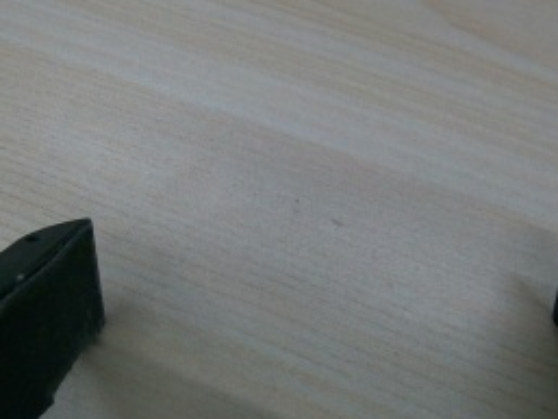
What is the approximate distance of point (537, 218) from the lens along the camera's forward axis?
10.8 cm

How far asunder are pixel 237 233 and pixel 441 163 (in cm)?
5.3

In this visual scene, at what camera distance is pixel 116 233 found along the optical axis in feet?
0.35

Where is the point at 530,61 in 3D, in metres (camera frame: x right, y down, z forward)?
(0.070, -0.041, 0.129)

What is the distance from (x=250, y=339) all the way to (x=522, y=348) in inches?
2.19

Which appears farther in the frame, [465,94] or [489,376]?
[465,94]

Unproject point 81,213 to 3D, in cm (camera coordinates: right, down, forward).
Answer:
(-4.6, 0.1, 11.0)

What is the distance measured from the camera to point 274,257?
105mm

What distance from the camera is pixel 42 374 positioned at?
6.7 cm

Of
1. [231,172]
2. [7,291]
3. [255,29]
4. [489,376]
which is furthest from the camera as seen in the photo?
[255,29]

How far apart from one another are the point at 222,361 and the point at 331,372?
0.072 feet

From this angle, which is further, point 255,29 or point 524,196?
point 255,29

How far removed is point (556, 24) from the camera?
0.14m

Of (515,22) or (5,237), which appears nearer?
(5,237)

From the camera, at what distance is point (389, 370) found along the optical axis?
94 millimetres

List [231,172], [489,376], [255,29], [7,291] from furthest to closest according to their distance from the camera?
[255,29] → [231,172] → [489,376] → [7,291]

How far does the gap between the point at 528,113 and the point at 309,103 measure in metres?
0.06

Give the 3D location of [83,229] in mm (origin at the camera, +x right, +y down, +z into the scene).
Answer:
(-32, 3, 79)

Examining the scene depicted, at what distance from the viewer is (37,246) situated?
0.07 meters

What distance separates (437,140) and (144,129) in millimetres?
74

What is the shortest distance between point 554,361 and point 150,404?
0.266 feet

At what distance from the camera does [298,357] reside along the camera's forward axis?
0.312ft

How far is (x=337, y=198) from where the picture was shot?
0.11 metres
